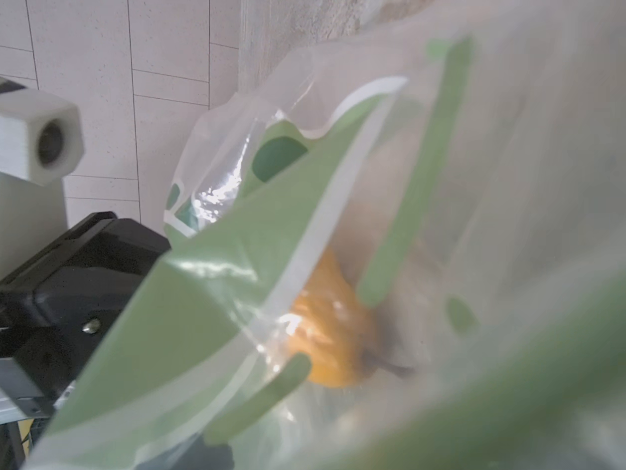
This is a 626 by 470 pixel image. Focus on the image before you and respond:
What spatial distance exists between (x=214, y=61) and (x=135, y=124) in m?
0.178

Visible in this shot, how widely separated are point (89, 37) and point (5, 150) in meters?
0.560

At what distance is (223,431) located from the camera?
0.122 meters

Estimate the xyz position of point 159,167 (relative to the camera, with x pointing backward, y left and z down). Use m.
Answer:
(-0.673, 0.291, -0.119)

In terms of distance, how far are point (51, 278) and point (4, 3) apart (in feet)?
2.001

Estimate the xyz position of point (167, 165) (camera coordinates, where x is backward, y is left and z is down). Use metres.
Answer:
(-0.675, 0.277, -0.123)

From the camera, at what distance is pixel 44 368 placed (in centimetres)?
18.0

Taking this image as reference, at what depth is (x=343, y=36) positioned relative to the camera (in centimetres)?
17.5

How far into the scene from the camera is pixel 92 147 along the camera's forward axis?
0.636 meters

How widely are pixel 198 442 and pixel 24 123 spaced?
0.141 m

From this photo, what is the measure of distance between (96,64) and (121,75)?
0.037 m

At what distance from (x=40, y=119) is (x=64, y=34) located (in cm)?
56.3

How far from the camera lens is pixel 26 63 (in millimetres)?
579

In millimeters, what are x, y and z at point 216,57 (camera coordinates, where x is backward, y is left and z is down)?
(-641, 175, -303)

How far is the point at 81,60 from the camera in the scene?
59.5 cm

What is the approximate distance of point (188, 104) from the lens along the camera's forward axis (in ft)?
2.140

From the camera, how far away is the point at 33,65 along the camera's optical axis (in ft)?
1.911

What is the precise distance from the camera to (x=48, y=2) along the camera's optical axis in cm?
56.4
